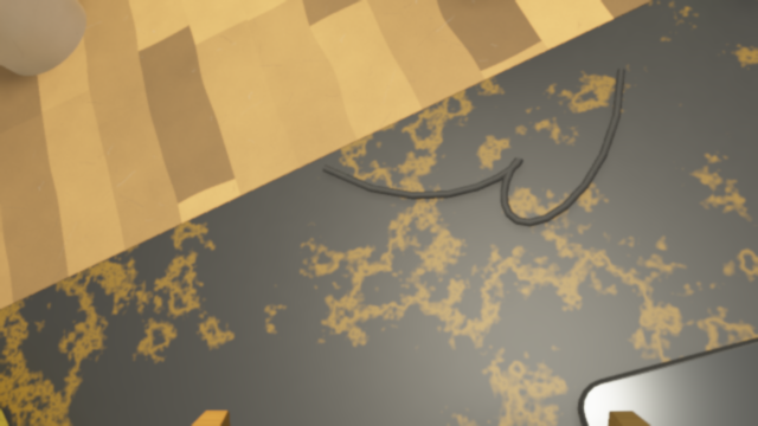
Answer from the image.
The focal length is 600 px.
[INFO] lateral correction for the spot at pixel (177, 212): Left.
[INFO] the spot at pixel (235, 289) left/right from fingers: 2.7 inches to the left.
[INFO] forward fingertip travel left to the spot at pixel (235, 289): 3.9 inches.
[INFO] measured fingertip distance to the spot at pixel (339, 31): 7.7 inches.
